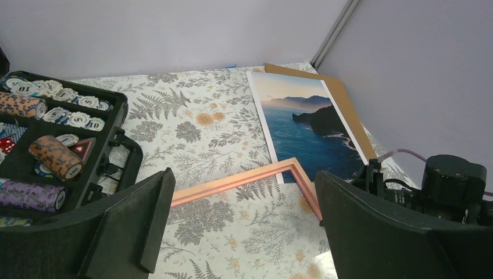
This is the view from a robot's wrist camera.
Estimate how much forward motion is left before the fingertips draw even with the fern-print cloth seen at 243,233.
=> ~0.090 metres.
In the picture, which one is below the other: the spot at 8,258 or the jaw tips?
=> The spot at 8,258.
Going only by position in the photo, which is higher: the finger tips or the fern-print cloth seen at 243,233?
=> The finger tips.
